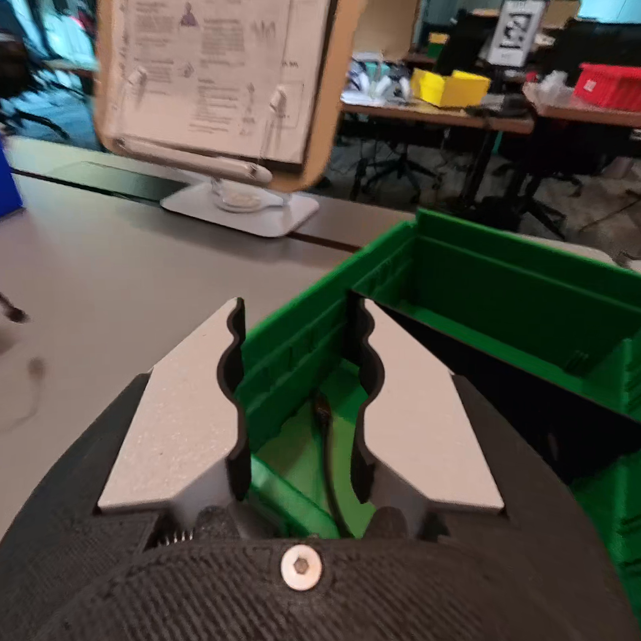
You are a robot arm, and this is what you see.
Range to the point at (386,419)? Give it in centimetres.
That's 7.9 centimetres.
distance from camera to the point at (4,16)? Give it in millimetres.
I'd estimate 2923 millimetres.
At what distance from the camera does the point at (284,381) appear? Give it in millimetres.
Somewhere near 233 millimetres.
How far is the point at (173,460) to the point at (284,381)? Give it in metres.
About 0.167 metres apart.
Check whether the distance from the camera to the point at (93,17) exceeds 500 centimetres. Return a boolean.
false
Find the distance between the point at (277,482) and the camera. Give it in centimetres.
Estimated at 17.5 centimetres.
